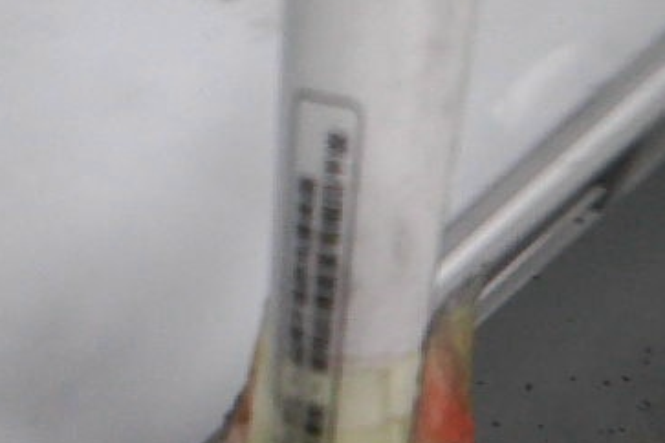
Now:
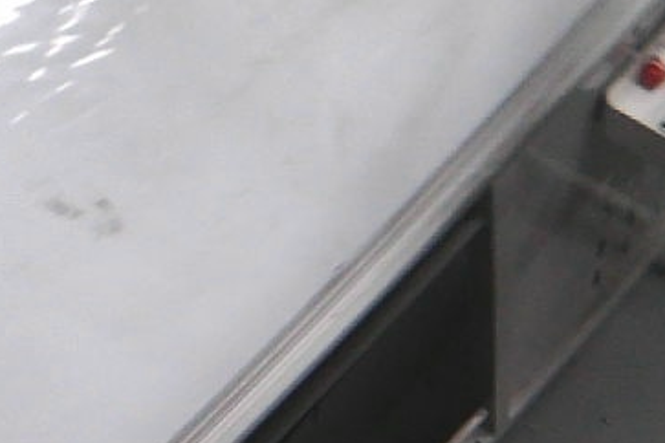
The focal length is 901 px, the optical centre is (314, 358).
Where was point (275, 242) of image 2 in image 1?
[494, 52]
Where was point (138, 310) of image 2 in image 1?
hidden
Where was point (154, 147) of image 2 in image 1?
out of view
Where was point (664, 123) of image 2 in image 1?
out of view
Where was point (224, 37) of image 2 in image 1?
out of view
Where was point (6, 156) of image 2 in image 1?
out of view
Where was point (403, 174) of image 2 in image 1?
out of view
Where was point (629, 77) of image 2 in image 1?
out of view
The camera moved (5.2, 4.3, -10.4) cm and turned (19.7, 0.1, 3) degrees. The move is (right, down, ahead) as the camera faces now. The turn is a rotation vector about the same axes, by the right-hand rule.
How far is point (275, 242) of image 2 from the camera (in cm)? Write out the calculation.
Same point in image 1: (494, 52)
Lens distortion: small
Corrected for the turn = (494, 52) rotated by (-19.7, -0.1, -3) degrees = (475, 364)
Shift in x = 475 - 275 = 200 px
Pixels from centre = 475 - 314 = 161 px
Depth = (focal length · move right - pixels from centre · move ahead) / shift = (901 · 5.2 - 161 · (-10.4)) / 200 = (4685.2 - (-1674.4)) / 200 = 6359.6 / 200 = 31.8 cm
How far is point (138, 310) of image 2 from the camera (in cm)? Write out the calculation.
Same point in image 1: hidden, so can't triangulate
Estimated depth ≈ 29.9 cm
